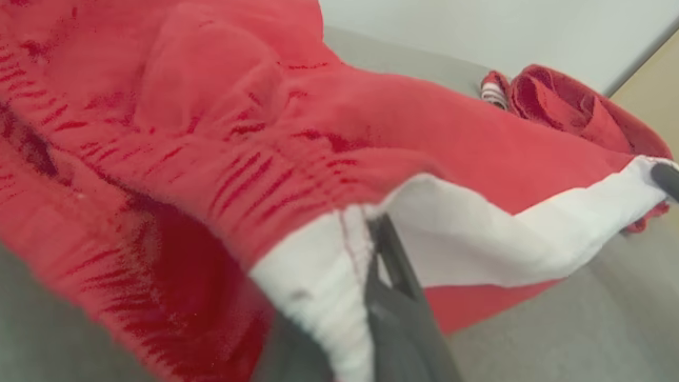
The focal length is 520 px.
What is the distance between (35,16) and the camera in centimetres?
13.8

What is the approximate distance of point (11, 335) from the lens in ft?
0.392

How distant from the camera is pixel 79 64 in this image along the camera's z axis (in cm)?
14.1

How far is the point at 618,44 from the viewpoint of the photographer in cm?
103.5

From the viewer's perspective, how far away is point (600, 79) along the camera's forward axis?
3.672ft

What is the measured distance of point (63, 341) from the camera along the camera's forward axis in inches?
4.91

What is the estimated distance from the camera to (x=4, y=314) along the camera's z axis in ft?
0.400

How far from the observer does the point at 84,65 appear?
14.1 cm
